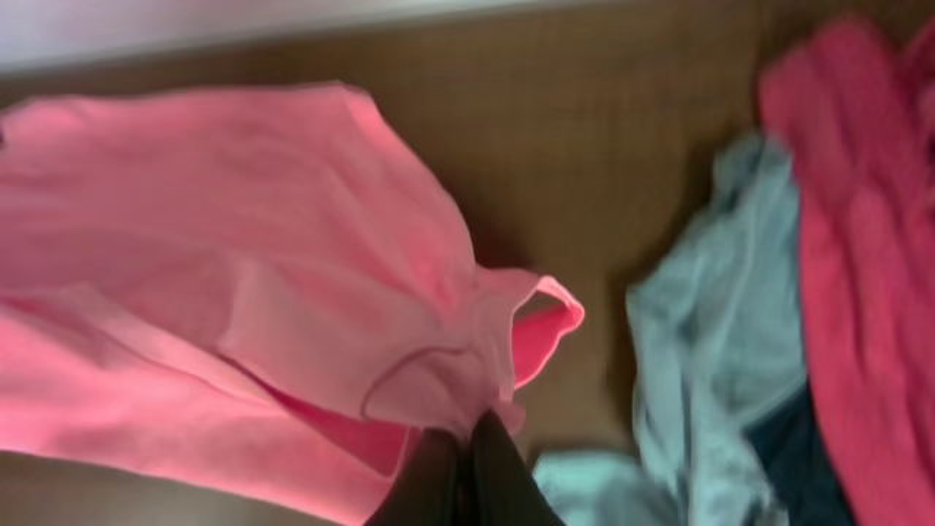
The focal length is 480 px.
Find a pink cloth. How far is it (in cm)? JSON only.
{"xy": [845, 94], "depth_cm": 33.3}
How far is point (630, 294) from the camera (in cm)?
35.9
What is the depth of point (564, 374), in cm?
38.3
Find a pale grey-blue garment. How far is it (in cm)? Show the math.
Pixel: (712, 309)
Edges: (631, 326), (802, 348)
Apparent size = sqrt((802 - 631)**2 + (348 - 326)**2) = 172 px
Physical size ~ 13.1 cm
Distance from the camera = focal length * physical size / apparent size = 480 * 13.1 / 172 = 36.6 cm
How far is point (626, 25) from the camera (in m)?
0.408
